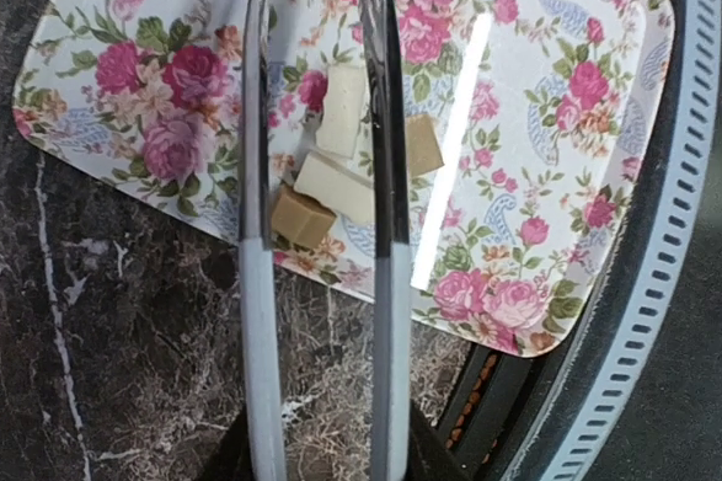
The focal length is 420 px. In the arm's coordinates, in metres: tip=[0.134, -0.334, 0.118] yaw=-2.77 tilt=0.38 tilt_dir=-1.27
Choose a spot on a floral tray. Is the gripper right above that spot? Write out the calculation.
Floral tray: at (536, 33)
Going straight down, the gripper lands at: (322, 303)
Gap right in the image ≈ 0.105 m
Gap up in the image ≈ 0.126 m
Image right, in the arm's axes = (cos(yaw), sin(yaw)) = (cos(-2.77), sin(-2.77)) = (-0.932, -0.363)
Image up, in the arm's axes = (-sin(yaw), cos(yaw)) = (0.363, -0.932)
Move = gap right * image right + gap up * image up = 0.105 * (-0.932, -0.363) + 0.126 * (0.363, -0.932) = (-0.052, -0.156) m
Target = tip + move = (0.134, -0.334) + (-0.052, -0.156) = (0.082, -0.490) m
Distance to move = sqrt((-0.052)^2 + (-0.156)^2) = 0.164 m
Lined up (within 0.02 m)? 0.164 >= 0.02, so no
